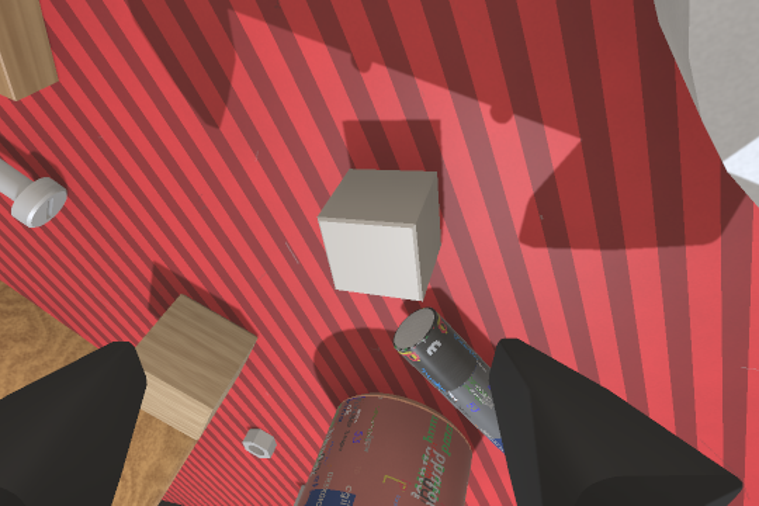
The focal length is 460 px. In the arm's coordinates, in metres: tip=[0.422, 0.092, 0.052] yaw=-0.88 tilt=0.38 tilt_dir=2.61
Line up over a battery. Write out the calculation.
Battery: pixel (450, 367)
Spot straight below the gripper: (377, 238)
Gap right in the image ≈ 0.035 m
Gap up in the image ≈ -0.037 m
Image right, in the arm's axes = (cos(yaw), sin(yaw)) = (cos(-0.88), sin(-0.88)) = (0.637, -0.771)
Image up, in the arm's axes = (-sin(yaw), cos(yaw)) = (0.771, 0.637)
Move = gap right * image right + gap up * image up = 0.035 * (0.637, -0.771) + (-0.037) * (0.771, 0.637) = (-0.006, -0.051) m
Target = tip + move = (0.422, 0.092) + (-0.006, -0.051) = (0.416, 0.041) m
Distance to move = sqrt((-0.006)^2 + (-0.051)^2) = 0.051 m
Lined up before moving (within 0.02 m)? 0.051 >= 0.02, so no
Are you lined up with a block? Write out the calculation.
Block: pixel (383, 232)
Spot straight below the gripper: (377, 238)
Gap right in the image ≈ 0.009 m
Gap up in the image ≈ 0.027 m
Image right, in the arm's axes = (cos(yaw), sin(yaw)) = (cos(-0.88), sin(-0.88)) = (0.637, -0.771)
Image up, in the arm's axes = (-sin(yaw), cos(yaw)) = (0.771, 0.637)
Move = gap right * image right + gap up * image up = 0.009 * (0.637, -0.771) + 0.027 * (0.771, 0.637) = (0.027, 0.010) m
Target = tip + move = (0.422, 0.092) + (0.027, 0.010) = (0.449, 0.102) m
Distance to move = sqrt(0.027^2 + 0.010^2) = 0.029 m
Lined up (within 0.02 m)? 0.029 >= 0.02, so no
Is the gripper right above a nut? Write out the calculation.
Nut: pixel (259, 443)
Spot straight below the gripper: (377, 238)
Gap right in the image ≈ -0.071 m
Gap up in the image ≈ -0.194 m
Image right, in the arm's axes = (cos(yaw), sin(yaw)) = (cos(-0.88), sin(-0.88)) = (0.637, -0.771)
Image up, in the arm's axes = (-sin(yaw), cos(yaw)) = (0.771, 0.637)
Move = gap right * image right + gap up * image up = -0.071 * (0.637, -0.771) + (-0.194) * (0.771, 0.637) = (-0.195, -0.069) m
Target = tip + move = (0.422, 0.092) + (-0.195, -0.069) = (0.227, 0.023) m
Distance to move = sqrt((-0.195)^2 + (-0.069)^2) = 0.207 m
Lined up (within 0.02 m)? 0.207 >= 0.02, so no
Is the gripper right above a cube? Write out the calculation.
Cube: pixel (191, 364)
Spot straight below the gripper: (377, 238)
Gap right in the image ≈ -0.077 m
Gap up in the image ≈ -0.076 m
Image right, in the arm's axes = (cos(yaw), sin(yaw)) = (cos(-0.88), sin(-0.88)) = (0.637, -0.771)
Image up, in the arm's axes = (-sin(yaw), cos(yaw)) = (0.771, 0.637)
Move = gap right * image right + gap up * image up = -0.077 * (0.637, -0.771) + (-0.076) * (0.771, 0.637) = (-0.108, 0.011) m
Target = tip + move = (0.422, 0.092) + (-0.108, 0.011) = (0.314, 0.103) m
Distance to move = sqrt((-0.108)^2 + 0.011^2) = 0.109 m
Lined up (within 0.02 m)? 0.109 >= 0.02, so no
